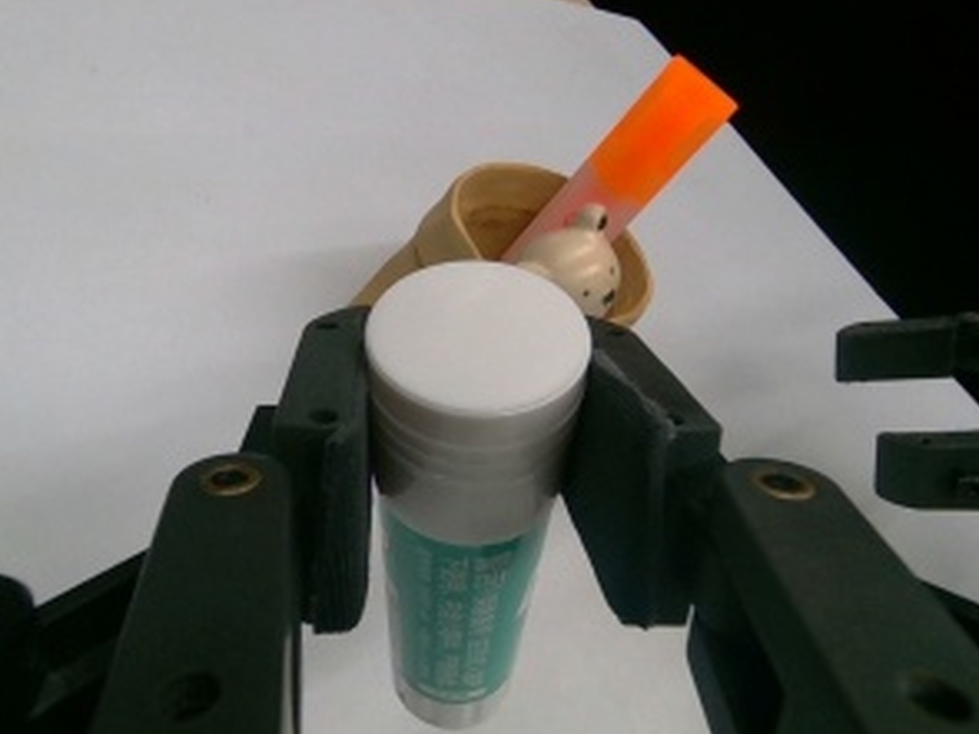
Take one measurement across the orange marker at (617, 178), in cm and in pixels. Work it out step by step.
Physical span ≈ 2.2 cm
Endpoints: (591, 156), (644, 201)
Span in pixels = √((644 - 591)² + (201 - 156)²) = 70 px
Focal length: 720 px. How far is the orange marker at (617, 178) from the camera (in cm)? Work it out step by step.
Distance = focal length · physical span / span in pixels = 720 · 2.2 / 70 = 22.6 cm
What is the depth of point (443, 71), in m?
0.408
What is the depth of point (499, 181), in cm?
23.5
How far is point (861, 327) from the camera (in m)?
0.291
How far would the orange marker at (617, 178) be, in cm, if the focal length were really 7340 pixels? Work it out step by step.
Distance = focal length · physical span / span in pixels = 7340 · 2.2 / 70 = 230.7 cm
